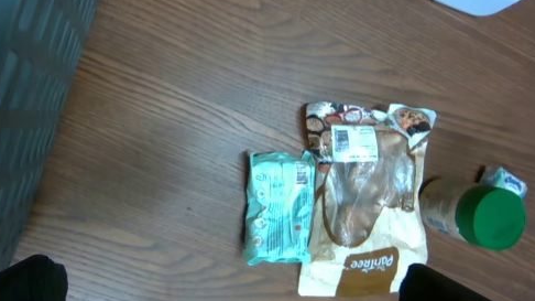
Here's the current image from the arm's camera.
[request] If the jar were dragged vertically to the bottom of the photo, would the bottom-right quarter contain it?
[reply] yes
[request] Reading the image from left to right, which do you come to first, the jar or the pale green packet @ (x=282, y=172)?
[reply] the pale green packet
